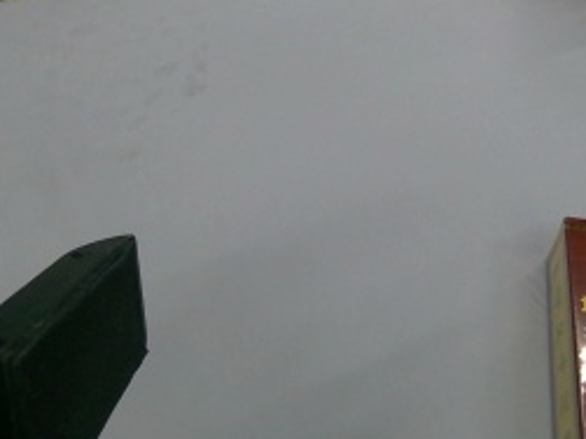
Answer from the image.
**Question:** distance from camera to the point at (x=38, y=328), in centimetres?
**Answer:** 6.7 cm

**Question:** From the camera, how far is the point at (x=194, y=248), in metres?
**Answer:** 0.206 m

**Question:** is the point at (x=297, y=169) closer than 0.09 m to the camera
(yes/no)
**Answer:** no

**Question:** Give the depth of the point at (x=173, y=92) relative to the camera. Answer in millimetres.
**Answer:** 280 mm

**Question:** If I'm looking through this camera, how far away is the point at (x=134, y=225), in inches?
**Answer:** 8.6 in

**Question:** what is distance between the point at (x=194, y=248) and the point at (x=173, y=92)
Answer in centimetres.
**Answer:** 11.3 cm

